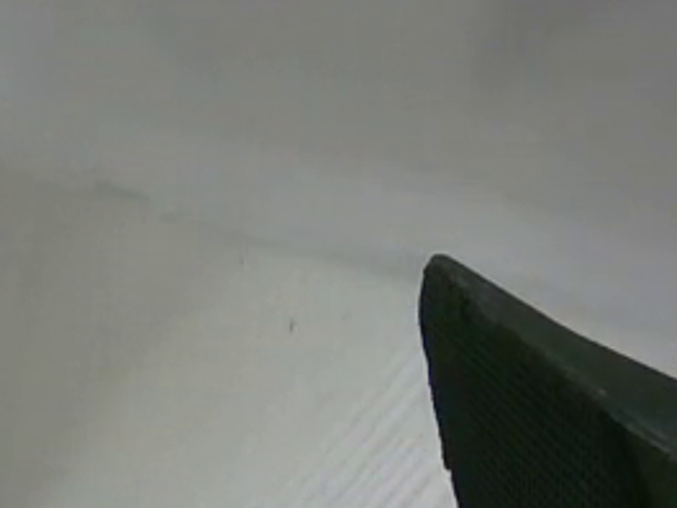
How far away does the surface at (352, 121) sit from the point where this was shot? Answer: 13.6 inches
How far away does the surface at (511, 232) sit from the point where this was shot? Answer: 12.7 inches
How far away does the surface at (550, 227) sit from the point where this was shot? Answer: 12.5 inches
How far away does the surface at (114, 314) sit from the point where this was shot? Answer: 14.7 inches
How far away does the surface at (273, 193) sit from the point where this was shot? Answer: 14.0 inches
